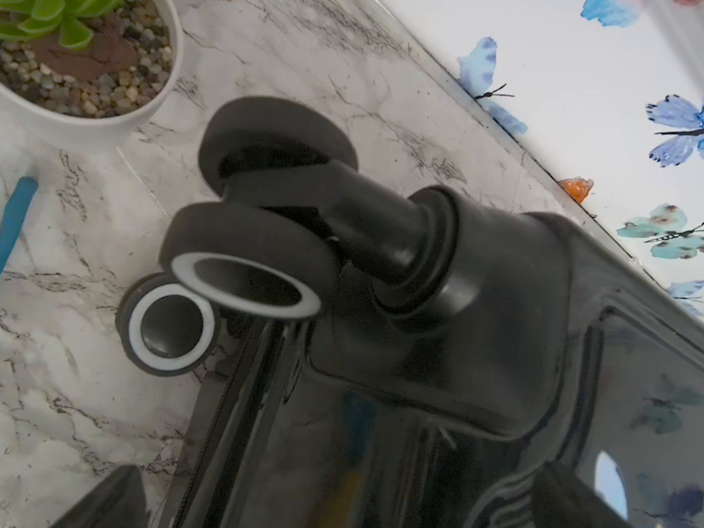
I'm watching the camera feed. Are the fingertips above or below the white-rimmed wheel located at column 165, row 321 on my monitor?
Below.

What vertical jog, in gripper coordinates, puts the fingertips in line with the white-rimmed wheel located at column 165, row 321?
65 millimetres down.

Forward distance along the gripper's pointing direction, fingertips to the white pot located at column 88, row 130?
135 millimetres.

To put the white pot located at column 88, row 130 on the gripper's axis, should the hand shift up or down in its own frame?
Up.

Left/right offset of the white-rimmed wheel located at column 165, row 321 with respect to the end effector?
101 millimetres left.

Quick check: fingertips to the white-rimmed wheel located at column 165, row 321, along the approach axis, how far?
144 millimetres.

